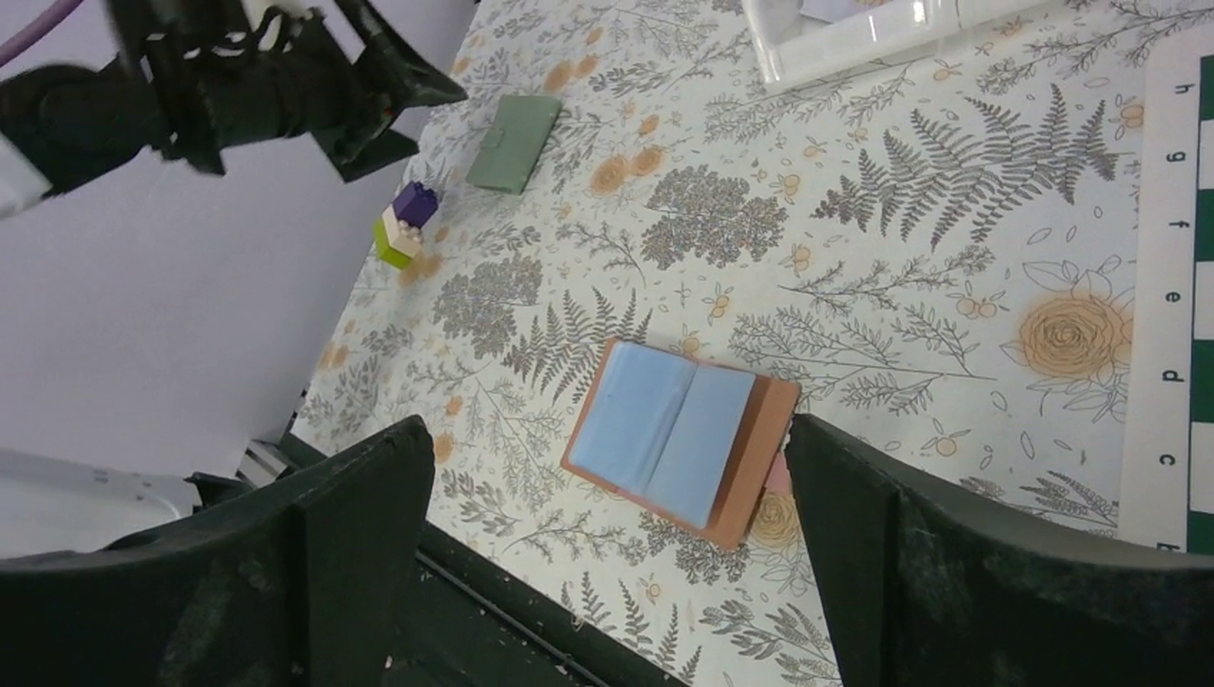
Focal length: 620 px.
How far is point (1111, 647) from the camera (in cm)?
5.4
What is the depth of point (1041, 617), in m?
0.061
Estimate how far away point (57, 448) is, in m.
0.660
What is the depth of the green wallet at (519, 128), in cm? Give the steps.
True span ≈ 10.7 cm
Edge pixels: (493, 189), (534, 95)
Span in pixels = sqrt((534 - 493)^2 + (189 - 95)^2) = 103 px
Depth = focal length * true span / span in pixels = 620 * 10.7 / 103 = 64.4 cm
